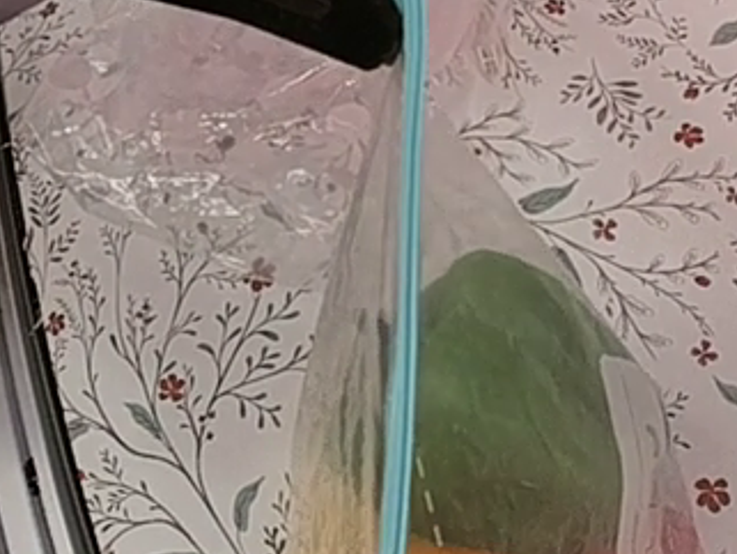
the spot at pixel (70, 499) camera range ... 38 cm.
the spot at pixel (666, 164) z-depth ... 40 cm.
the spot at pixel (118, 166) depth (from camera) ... 48 cm.
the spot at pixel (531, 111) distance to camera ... 43 cm.
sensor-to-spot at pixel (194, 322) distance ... 41 cm.
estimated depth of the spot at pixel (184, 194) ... 46 cm.
